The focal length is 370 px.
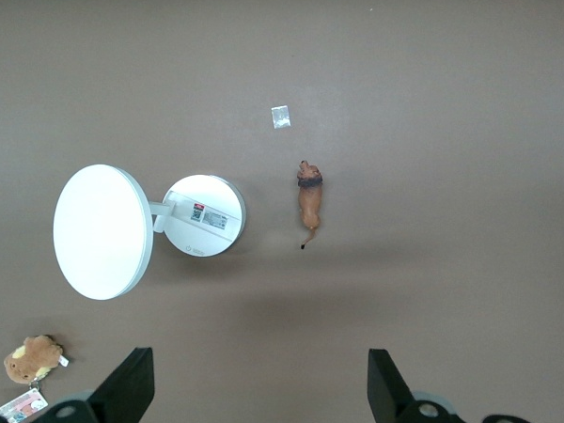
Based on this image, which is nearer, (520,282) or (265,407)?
(520,282)

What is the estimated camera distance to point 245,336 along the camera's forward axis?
1.853ft

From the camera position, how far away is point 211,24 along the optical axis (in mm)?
524

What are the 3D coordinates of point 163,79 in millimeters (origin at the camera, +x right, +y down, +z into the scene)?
(-174, -193, 535)

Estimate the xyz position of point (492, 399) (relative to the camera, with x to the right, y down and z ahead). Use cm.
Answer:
(32.6, 29.1, 55.1)

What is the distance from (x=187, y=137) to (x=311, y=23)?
240 millimetres

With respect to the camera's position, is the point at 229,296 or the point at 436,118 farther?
the point at 229,296

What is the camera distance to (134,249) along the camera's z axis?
0.979 ft

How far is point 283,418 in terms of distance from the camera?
0.574 m

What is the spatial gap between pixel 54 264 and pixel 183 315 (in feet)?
0.719

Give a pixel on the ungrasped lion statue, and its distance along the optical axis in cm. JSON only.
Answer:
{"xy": [308, 201], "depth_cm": 48.6}

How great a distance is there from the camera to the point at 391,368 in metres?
0.129

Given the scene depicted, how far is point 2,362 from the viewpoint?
593 mm

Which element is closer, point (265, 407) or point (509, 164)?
point (509, 164)

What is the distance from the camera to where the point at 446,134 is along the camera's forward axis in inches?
20.48

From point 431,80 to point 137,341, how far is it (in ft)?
1.953

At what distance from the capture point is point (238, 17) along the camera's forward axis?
521 millimetres

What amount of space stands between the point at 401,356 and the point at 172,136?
48.2cm
